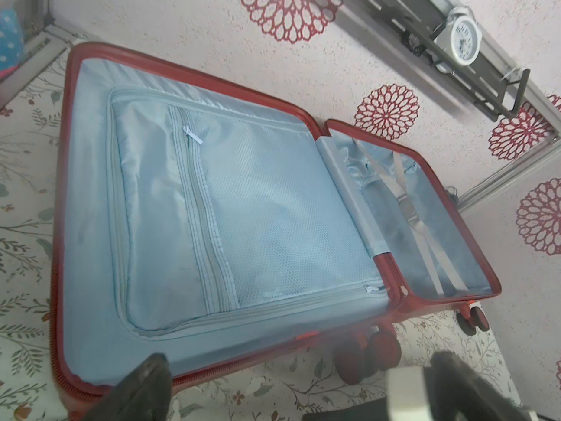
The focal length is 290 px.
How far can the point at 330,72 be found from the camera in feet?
2.116

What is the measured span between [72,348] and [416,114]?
2.541 feet

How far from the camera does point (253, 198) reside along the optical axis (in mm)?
395

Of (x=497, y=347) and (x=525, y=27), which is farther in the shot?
(x=497, y=347)

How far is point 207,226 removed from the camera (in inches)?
13.47

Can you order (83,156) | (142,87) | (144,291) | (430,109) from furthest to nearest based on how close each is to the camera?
(430,109) > (142,87) > (83,156) > (144,291)

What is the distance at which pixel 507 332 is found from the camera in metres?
0.727

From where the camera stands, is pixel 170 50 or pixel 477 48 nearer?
pixel 477 48

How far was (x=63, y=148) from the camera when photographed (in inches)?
11.60

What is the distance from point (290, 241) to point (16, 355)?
11.48 inches

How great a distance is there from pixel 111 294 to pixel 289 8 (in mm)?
540

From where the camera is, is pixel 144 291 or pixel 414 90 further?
pixel 414 90

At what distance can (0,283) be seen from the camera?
0.332m

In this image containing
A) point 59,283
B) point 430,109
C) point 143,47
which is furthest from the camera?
point 430,109

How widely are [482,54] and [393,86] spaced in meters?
0.185

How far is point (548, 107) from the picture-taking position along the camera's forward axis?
64.2 cm

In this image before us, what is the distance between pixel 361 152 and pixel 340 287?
1.109 feet

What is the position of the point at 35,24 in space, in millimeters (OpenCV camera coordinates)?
(-425, -308, 548)

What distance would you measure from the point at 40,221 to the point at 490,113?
0.809 metres

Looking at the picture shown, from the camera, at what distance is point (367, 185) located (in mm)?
604

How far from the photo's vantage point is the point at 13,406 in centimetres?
29.0

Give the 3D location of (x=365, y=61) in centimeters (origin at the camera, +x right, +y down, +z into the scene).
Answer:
(19.0, -31.0, 62.1)

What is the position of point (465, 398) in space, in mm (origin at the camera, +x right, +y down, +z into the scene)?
(49, 47, 73)
